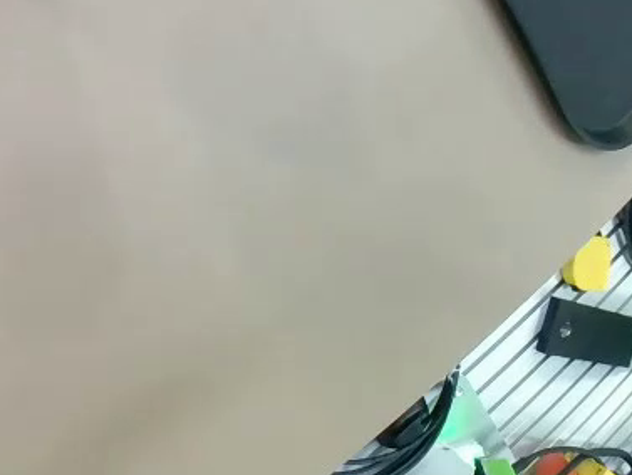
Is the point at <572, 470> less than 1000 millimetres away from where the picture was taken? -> Yes.
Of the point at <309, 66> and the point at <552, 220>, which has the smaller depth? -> The point at <309, 66>.
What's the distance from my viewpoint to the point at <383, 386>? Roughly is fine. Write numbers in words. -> Three hundred seventy-two millimetres.
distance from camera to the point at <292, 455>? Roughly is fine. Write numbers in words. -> Three hundred fifty-eight millimetres.
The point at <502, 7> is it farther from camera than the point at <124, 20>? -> Yes.
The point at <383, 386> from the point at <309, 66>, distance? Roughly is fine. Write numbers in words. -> One hundred ninety-eight millimetres.
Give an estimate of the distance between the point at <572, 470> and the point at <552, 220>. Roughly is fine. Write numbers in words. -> Three hundred fifty millimetres.
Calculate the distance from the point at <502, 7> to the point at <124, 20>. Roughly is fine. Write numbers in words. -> Two hundred thirty-three millimetres.
